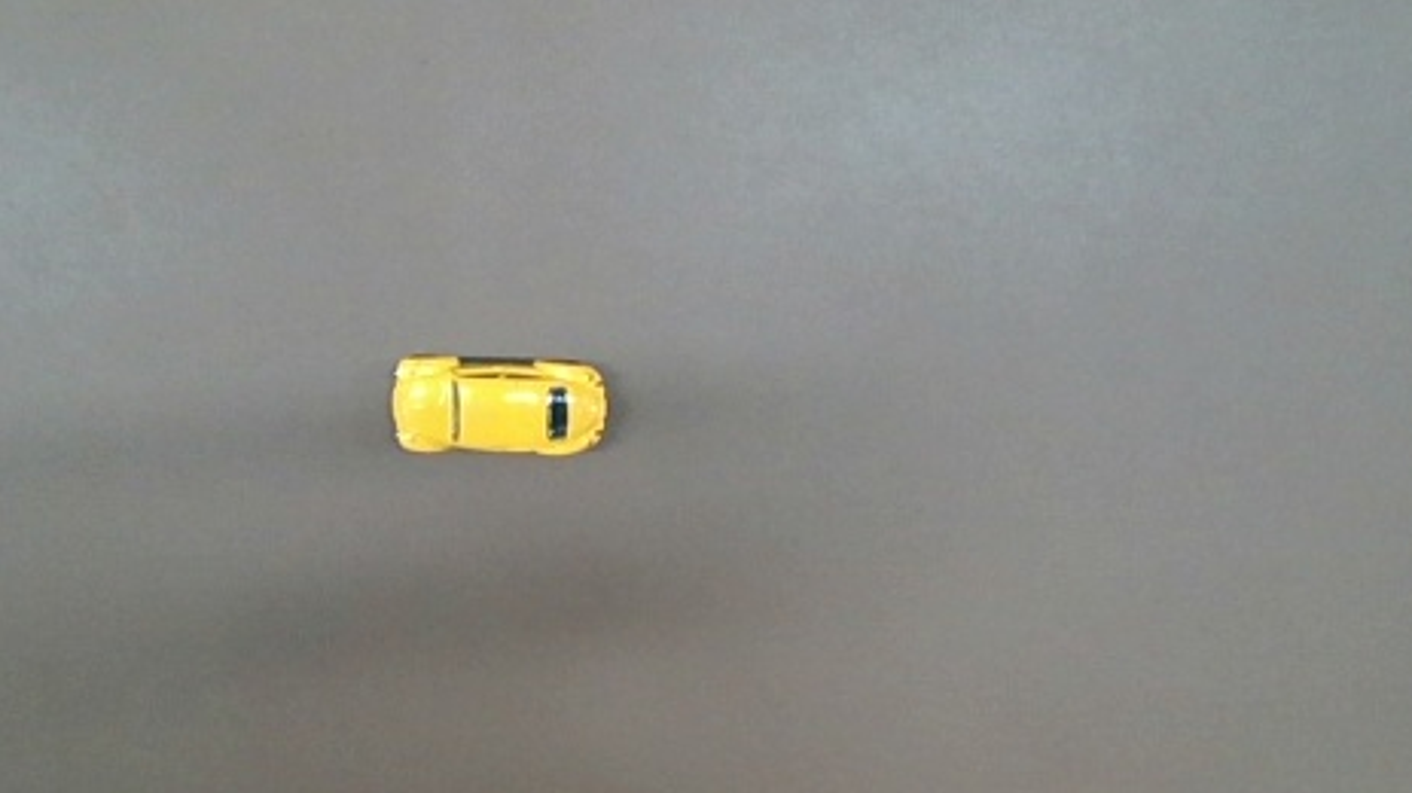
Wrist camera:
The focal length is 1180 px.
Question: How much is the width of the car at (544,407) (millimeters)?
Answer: 44 millimeters

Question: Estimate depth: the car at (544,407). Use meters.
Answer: 0.578 meters

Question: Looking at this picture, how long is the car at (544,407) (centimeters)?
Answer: 10.3 centimeters

